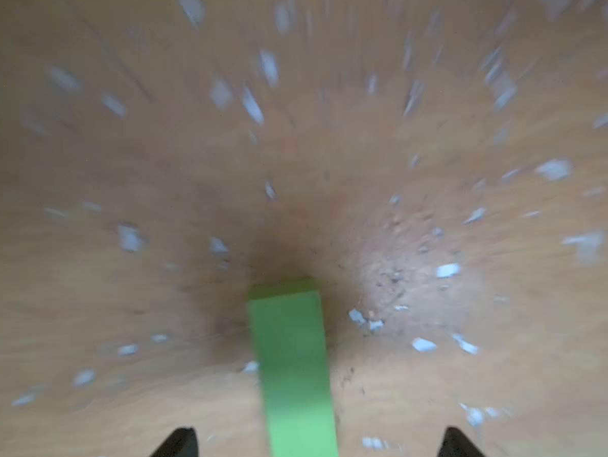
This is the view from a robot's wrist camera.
Counting only the direction the gripper points, the loose green block is ahead of the jaw tips by 2 centimetres.
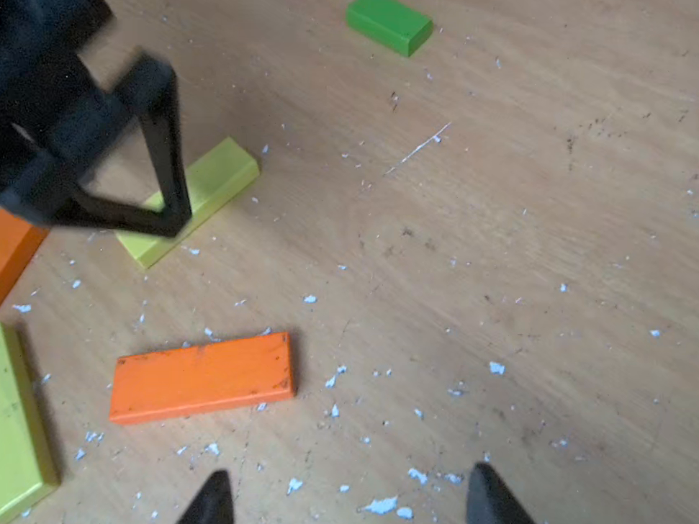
Counting only the direction the gripper points, the orange block is ahead of the jaw tips by 12 centimetres.
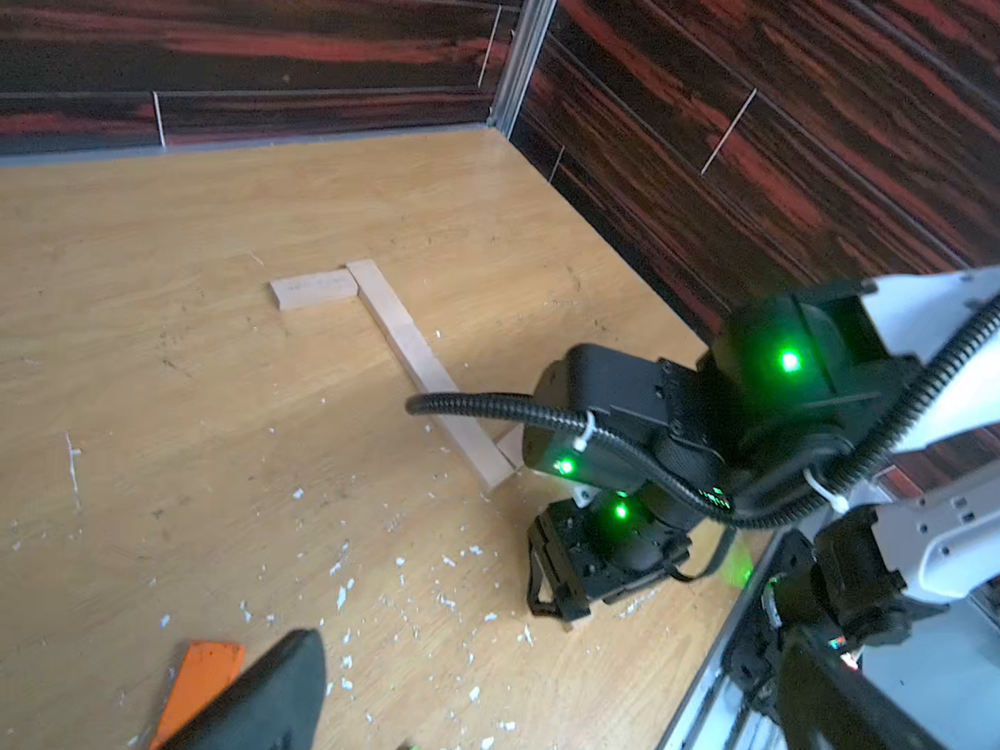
Counting only the direction the gripper points, the orange plank seen at (203, 679) is ahead of the jaw tips by 11 centimetres.
